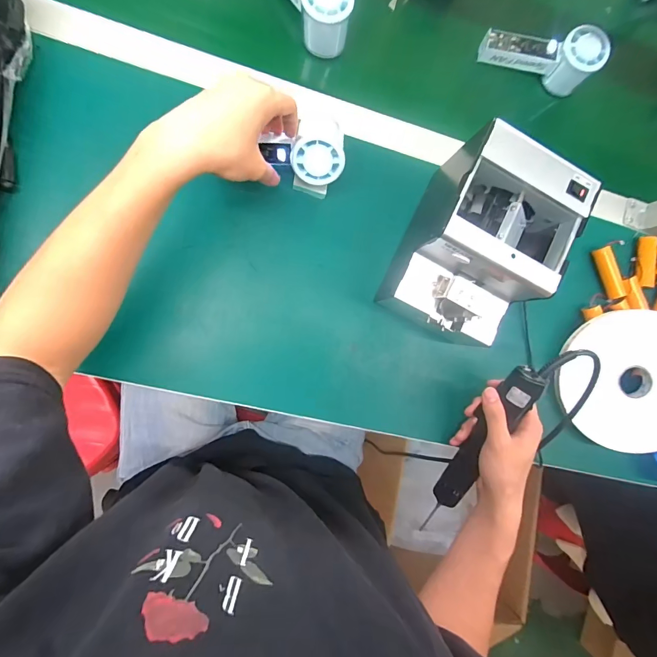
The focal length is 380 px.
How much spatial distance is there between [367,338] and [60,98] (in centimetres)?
44.1

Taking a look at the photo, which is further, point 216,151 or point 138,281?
point 138,281

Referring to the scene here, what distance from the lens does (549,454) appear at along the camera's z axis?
601 mm

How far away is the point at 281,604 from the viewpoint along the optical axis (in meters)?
0.261

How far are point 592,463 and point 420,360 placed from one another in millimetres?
323

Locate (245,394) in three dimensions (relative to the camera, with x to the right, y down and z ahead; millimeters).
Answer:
(-98, 76, 456)

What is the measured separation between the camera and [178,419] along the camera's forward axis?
0.598 metres

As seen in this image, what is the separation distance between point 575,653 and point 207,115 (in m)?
1.801

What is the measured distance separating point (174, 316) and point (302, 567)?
290mm

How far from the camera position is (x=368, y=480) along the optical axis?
855mm

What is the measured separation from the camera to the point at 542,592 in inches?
52.74

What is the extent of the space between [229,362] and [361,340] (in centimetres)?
16.0

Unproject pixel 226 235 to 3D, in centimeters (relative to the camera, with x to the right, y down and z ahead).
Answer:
(-11.8, -10.9, 44.2)

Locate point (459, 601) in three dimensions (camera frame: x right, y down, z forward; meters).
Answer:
(0.144, 0.297, 0.422)

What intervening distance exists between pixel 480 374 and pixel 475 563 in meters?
0.218

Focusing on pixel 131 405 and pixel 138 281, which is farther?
pixel 131 405

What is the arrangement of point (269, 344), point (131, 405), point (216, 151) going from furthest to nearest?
point (131, 405)
point (269, 344)
point (216, 151)

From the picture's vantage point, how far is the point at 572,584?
44.67 inches

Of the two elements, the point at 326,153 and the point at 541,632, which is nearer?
the point at 326,153

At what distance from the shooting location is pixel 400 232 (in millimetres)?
473

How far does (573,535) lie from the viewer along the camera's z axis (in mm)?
899

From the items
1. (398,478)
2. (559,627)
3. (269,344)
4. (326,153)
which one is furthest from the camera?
(559,627)

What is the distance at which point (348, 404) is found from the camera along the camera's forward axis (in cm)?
46.3
